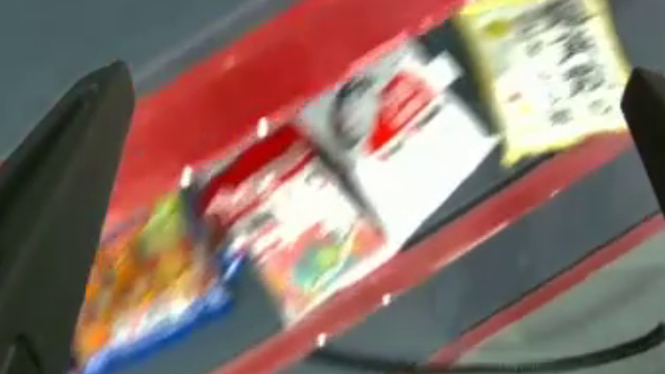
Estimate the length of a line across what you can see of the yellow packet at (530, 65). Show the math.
True size ≈ 13.5 cm
Edges: (480, 82), (615, 37)
Size in pixels = √((615 - 480)² + (82 - 37)²) = 142 px
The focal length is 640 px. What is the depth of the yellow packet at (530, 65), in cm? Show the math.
Depth = focal length × true size / size in pixels = 640 × 13.5 / 142 = 60.8 cm
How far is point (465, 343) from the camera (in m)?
0.968
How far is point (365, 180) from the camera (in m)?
0.622
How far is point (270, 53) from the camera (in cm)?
24.9
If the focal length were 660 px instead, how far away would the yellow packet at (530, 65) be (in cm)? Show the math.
Depth = focal length × true size / size in pixels = 660 × 13.5 / 142 = 62.7 cm
